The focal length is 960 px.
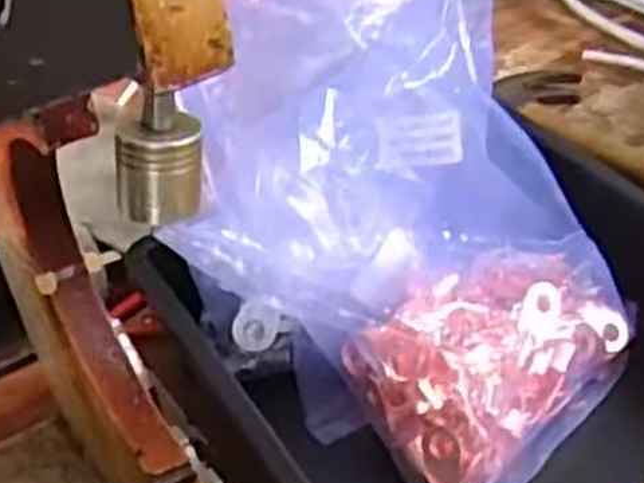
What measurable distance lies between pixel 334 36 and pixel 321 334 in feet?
0.499

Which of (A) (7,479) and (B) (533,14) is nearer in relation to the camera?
(A) (7,479)

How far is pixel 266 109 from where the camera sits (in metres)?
0.467

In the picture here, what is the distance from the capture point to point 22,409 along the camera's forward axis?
51.8 cm

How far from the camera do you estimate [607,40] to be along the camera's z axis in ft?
2.500

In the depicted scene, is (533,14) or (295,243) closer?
(295,243)

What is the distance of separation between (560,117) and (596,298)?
22.9 cm

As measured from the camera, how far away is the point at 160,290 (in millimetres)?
473

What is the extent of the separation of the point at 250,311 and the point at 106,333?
0.138m

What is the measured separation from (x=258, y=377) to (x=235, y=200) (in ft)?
0.334

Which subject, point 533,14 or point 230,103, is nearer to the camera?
point 230,103

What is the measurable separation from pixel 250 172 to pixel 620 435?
245 mm

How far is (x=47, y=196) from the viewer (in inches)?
12.88

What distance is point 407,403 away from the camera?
1.381ft

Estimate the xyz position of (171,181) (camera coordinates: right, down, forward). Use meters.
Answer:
(-0.045, -0.018, 0.287)

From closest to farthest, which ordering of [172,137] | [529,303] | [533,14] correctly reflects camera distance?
[172,137] < [529,303] < [533,14]

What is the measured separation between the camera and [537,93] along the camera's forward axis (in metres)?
0.683

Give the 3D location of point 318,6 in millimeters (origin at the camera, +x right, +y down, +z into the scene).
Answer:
(-2, -119, 496)

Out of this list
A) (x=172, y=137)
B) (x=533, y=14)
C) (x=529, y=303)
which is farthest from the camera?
(x=533, y=14)

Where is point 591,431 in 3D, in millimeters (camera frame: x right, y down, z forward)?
(148, 104, 519)

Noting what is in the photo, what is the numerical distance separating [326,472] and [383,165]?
6.02 inches

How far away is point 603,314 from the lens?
467 mm

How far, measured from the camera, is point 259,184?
45.2 cm
